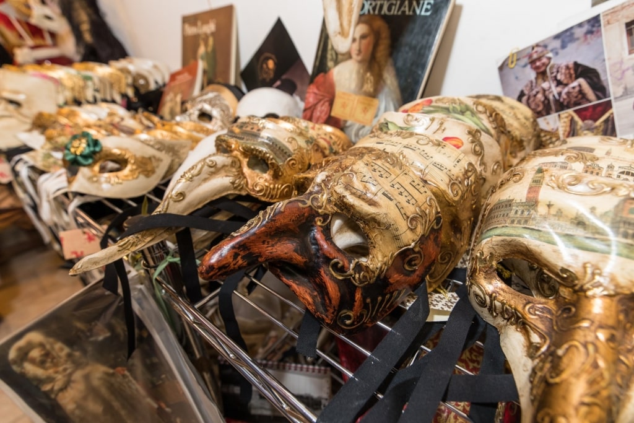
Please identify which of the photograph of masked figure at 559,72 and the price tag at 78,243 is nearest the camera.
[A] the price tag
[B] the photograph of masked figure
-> B
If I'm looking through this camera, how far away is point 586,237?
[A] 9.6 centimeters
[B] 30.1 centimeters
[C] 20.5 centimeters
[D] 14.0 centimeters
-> B
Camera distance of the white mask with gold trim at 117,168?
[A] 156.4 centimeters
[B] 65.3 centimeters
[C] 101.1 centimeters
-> B
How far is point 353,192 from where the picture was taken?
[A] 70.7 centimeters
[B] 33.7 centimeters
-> B
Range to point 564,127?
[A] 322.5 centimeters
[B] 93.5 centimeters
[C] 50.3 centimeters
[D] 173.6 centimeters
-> C
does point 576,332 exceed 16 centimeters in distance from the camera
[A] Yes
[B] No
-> A
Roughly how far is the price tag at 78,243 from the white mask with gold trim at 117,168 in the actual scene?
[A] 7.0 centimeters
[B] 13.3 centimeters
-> B
